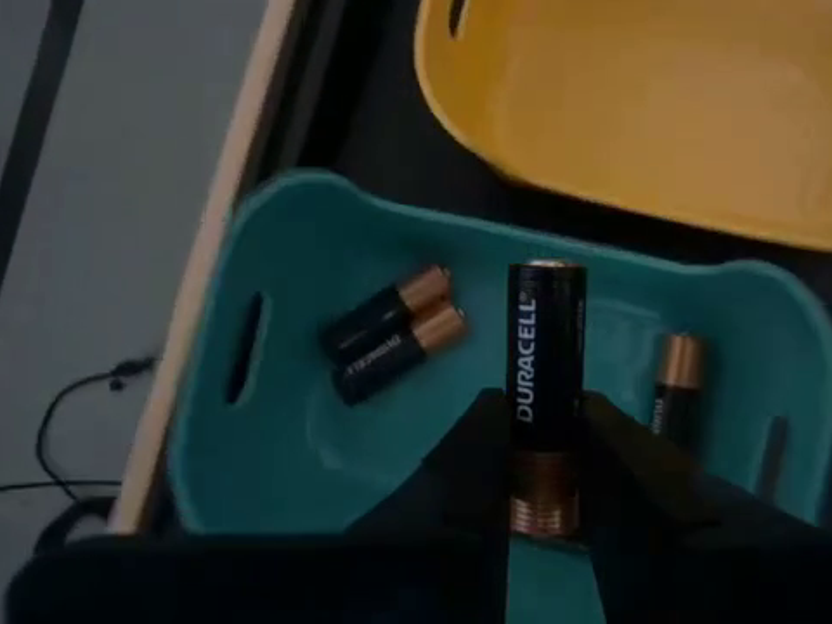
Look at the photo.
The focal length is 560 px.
To pick up the small battery near (387, 312), how wide is it across?
Answer:
Looks like 1.5 centimetres.
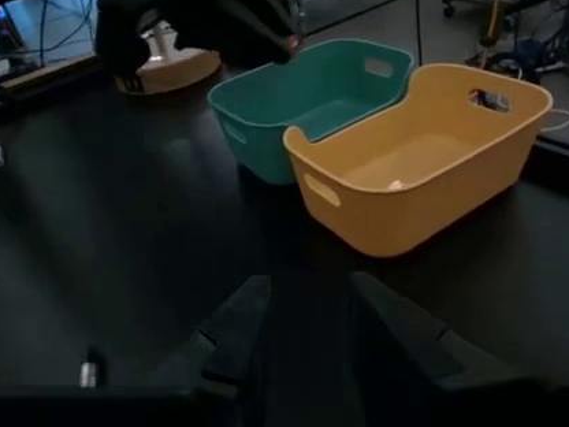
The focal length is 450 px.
To pick up the yellow bin near (406, 169), how wide is it across?
Answer:
Looks like 16.1 centimetres.
